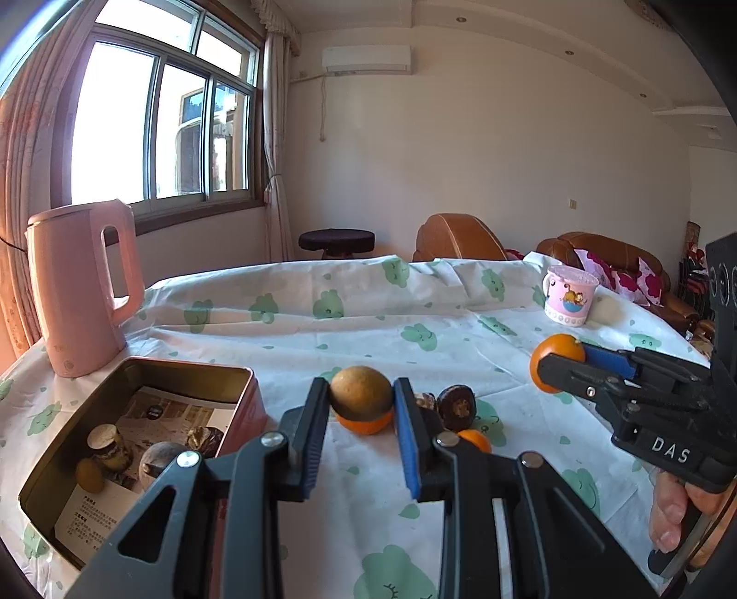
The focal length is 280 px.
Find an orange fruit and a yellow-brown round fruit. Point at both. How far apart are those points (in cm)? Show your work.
Orange fruit: at (561, 344), depth ≈ 13.5 cm
Yellow-brown round fruit: at (362, 391), depth ≈ 10.8 cm
Gap across the image ≈ 11.9 cm
Depth gap = 13.5 − 10.8 = 2.7 cm
Distance = √(gap across the image² + depth gap²) = √(11.9² + 2.7²) = 12.2 cm
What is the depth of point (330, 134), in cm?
215.2
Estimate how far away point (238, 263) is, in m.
1.902
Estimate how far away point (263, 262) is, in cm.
226.0
